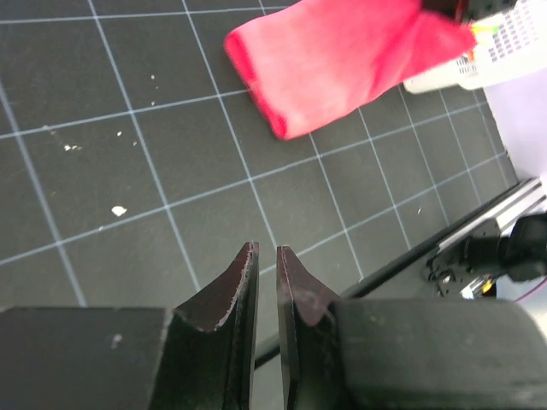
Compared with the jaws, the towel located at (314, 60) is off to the right.
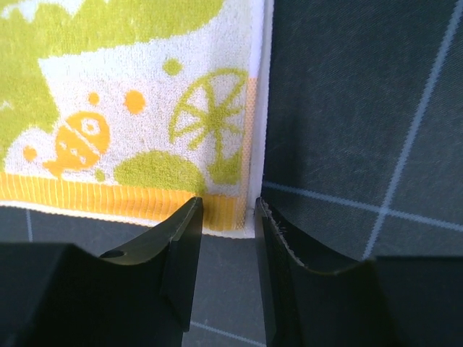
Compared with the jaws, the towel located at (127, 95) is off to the left.
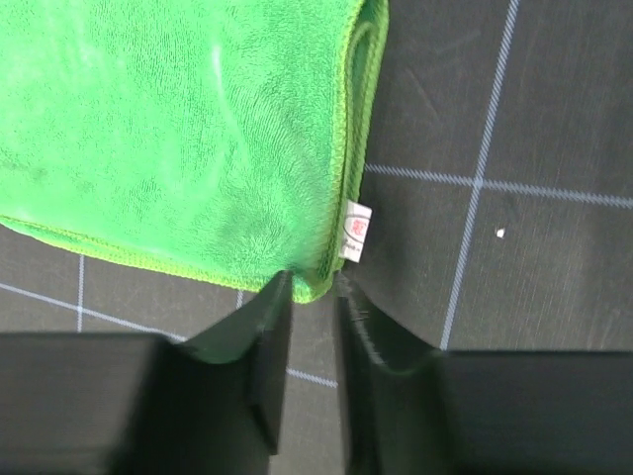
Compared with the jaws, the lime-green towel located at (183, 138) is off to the left.
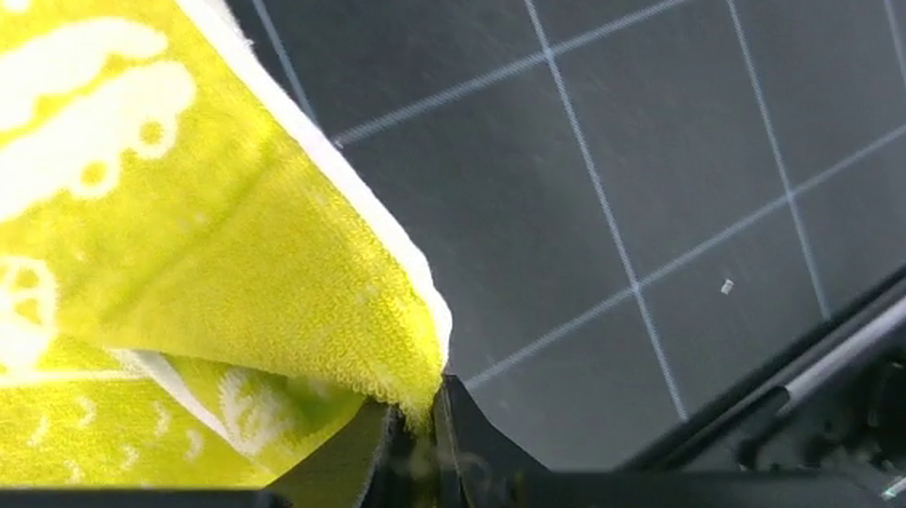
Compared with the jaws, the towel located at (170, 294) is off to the left.
